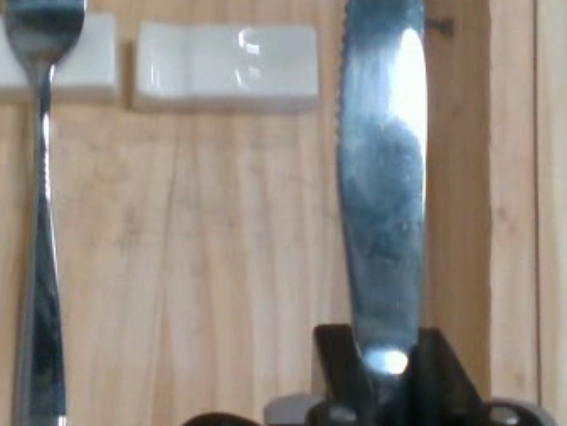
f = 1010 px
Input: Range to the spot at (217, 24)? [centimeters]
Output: 43 cm
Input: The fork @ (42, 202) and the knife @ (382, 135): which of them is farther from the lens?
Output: the fork
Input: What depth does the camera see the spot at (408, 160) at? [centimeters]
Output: 17 cm
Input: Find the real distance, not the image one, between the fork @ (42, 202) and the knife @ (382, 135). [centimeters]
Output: 25 cm
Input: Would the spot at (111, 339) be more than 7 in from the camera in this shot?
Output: yes
